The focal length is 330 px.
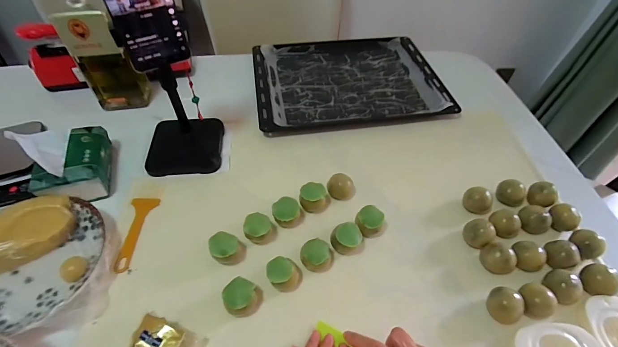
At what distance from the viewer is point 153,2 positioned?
387 millimetres

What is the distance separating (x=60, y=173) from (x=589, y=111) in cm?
153.6

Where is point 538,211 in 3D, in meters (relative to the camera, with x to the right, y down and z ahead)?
(0.336, 0.056, 0.476)

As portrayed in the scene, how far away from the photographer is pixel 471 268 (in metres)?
0.449

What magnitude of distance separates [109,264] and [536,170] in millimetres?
679

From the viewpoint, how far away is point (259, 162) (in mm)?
565

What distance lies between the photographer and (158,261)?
45.4cm

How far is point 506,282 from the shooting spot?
42.4 centimetres

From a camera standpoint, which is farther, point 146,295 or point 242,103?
point 242,103

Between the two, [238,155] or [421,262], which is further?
[238,155]

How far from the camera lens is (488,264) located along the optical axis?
0.435 metres

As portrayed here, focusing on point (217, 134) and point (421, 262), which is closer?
point (421, 262)

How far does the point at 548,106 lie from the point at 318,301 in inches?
51.97

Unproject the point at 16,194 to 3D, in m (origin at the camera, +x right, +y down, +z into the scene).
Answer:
(-0.440, 0.031, 0.490)

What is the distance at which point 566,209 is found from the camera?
1.548 feet

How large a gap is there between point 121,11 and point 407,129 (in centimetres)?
48.9

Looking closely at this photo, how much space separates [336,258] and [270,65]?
47.6cm

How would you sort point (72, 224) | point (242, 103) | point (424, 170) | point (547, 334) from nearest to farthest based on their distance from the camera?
point (547, 334), point (72, 224), point (424, 170), point (242, 103)

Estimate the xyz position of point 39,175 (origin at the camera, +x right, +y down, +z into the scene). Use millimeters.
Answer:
(-386, 4, 466)

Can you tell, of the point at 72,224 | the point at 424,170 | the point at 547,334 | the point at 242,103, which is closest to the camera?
the point at 547,334

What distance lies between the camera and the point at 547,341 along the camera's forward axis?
1.238 ft

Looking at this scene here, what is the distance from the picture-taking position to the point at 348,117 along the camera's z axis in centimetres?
63.5

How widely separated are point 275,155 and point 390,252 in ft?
0.837
